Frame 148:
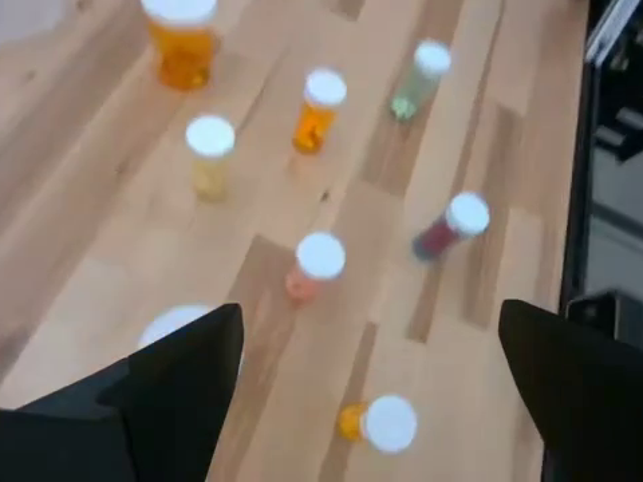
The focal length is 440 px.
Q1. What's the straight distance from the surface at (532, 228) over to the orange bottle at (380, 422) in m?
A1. 0.229m

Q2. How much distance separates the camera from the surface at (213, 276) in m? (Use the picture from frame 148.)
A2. 0.277m

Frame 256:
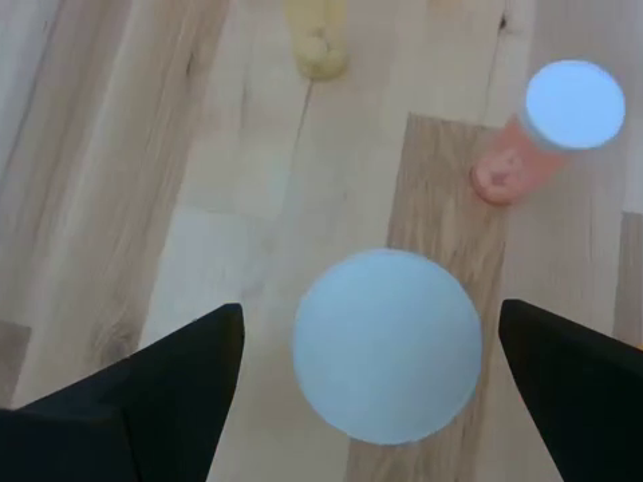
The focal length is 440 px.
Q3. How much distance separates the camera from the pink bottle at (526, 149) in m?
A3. 0.126m

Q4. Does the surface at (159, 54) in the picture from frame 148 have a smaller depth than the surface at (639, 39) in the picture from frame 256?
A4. no

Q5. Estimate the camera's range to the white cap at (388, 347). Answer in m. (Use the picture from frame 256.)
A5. 0.101m

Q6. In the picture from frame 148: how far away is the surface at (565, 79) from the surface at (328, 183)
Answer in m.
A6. 0.293m

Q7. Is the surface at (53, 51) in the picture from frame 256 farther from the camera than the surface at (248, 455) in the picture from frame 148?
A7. no

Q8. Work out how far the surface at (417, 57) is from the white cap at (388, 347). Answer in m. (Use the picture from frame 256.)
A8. 0.139m

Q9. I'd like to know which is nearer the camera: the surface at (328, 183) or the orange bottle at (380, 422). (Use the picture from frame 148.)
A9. the orange bottle at (380, 422)

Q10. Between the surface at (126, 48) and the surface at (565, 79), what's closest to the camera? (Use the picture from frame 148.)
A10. the surface at (126, 48)

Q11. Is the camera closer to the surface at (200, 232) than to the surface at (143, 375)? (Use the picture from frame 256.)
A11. no

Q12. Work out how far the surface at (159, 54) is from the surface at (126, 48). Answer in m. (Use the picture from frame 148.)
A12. 0.041m

